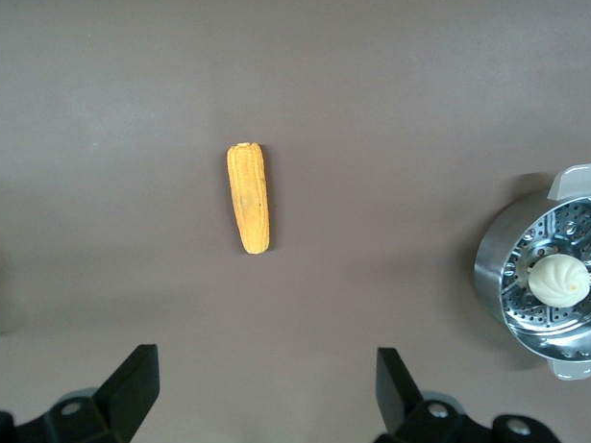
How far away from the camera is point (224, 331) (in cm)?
60.0

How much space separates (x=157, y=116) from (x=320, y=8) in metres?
0.273

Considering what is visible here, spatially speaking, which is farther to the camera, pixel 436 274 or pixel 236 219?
pixel 436 274

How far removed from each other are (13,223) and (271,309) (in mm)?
419

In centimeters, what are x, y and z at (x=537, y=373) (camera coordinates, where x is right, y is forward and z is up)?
(40.2, 61.1, -25.2)

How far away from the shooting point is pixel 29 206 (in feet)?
1.838

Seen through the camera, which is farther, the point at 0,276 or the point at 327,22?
the point at 0,276

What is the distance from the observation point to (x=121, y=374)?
0.125m

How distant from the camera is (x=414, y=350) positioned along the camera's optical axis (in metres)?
0.604

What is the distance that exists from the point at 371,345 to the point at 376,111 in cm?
36.6

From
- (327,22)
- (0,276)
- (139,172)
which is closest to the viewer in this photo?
(327,22)

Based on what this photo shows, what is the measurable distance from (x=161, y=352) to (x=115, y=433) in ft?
1.776

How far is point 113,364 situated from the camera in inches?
24.22

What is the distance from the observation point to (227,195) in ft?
1.821

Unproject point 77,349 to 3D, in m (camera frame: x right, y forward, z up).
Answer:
(-0.361, 0.610, -0.211)

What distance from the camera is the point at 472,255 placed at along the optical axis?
57.0 centimetres

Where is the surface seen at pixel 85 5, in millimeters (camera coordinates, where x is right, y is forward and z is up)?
(-287, 502, 295)

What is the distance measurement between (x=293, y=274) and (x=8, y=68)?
1.653 feet

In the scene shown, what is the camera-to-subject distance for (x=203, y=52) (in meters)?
0.513

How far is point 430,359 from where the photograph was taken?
608 mm

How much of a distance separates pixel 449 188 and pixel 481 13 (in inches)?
9.46

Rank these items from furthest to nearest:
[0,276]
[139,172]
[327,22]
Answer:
[0,276], [139,172], [327,22]

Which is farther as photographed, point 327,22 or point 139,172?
point 139,172
